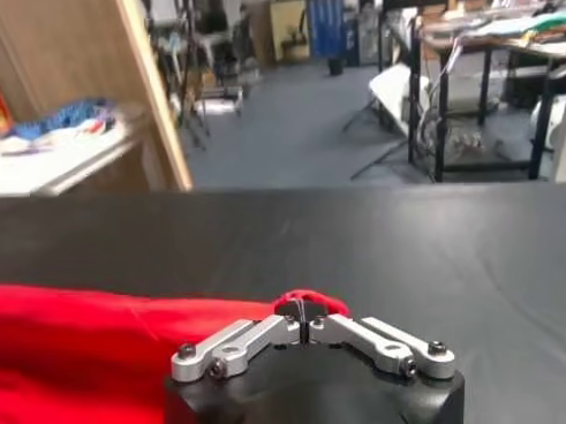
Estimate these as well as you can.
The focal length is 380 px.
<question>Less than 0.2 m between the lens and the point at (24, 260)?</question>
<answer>No.</answer>
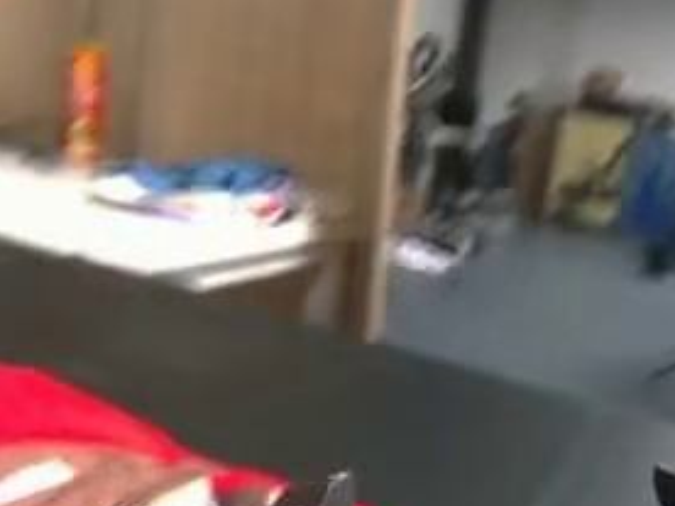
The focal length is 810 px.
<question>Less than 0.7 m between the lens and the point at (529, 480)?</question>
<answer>Yes.</answer>
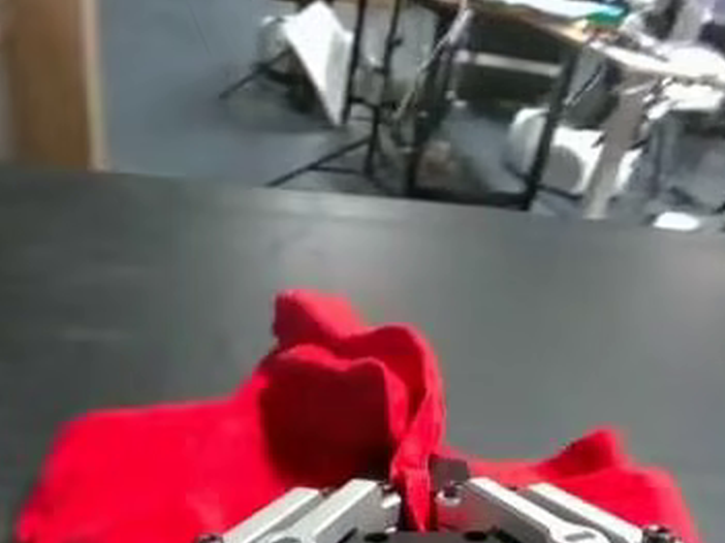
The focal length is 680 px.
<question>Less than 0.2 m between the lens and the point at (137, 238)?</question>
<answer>No.</answer>
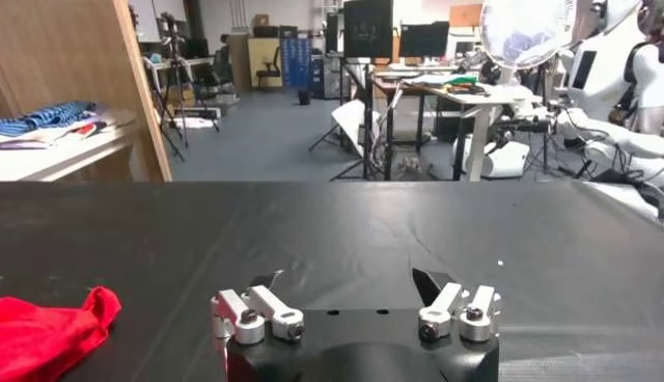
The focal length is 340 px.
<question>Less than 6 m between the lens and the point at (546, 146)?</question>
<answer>Yes.</answer>
